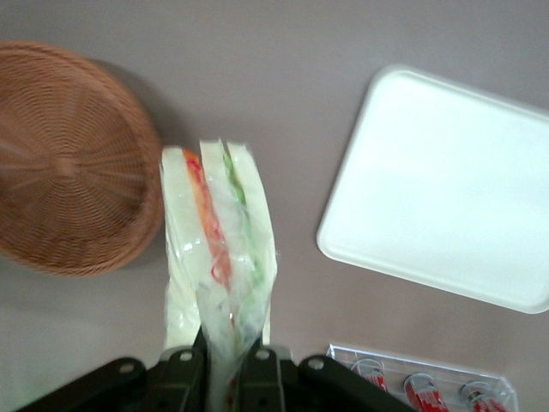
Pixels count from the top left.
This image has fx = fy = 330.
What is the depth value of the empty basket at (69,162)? Maybe 17.5in.
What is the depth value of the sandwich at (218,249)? Maybe 5.6in.
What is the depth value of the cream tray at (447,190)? Maybe 18.0in.
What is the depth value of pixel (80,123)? Maybe 16.8in.
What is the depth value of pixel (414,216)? Maybe 18.6in.
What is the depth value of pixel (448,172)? Maybe 17.7in.
